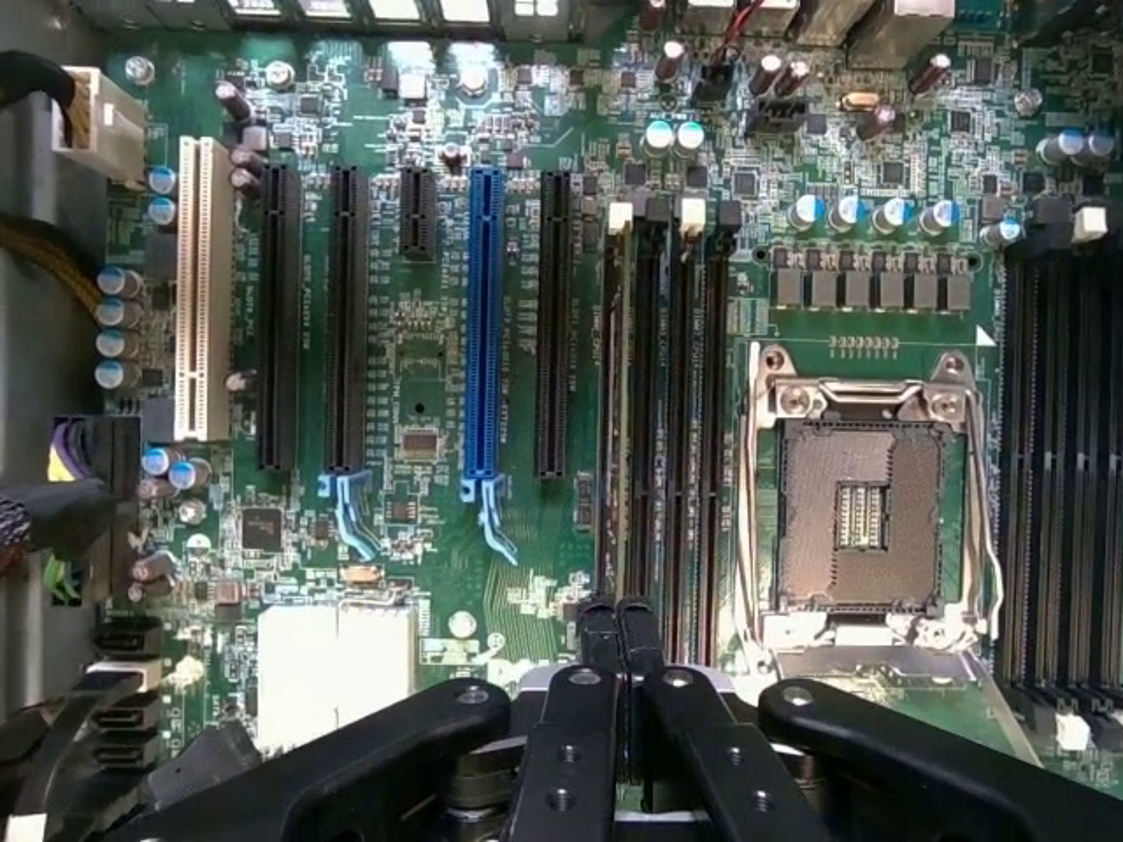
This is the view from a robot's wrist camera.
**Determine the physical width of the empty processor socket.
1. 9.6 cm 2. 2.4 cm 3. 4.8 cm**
3. 4.8 cm

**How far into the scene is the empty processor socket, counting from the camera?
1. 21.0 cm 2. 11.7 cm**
1. 21.0 cm

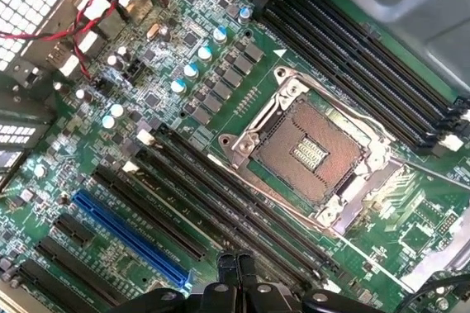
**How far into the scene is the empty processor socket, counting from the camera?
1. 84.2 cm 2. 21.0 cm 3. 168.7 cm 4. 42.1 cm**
2. 21.0 cm

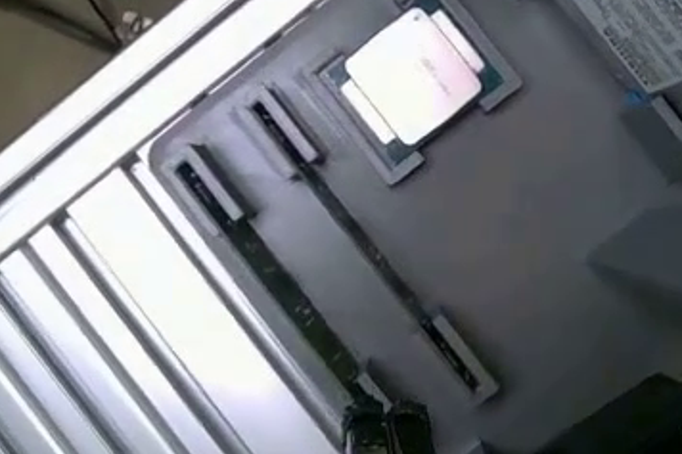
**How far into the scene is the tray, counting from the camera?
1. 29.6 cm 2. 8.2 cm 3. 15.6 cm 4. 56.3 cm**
1. 29.6 cm

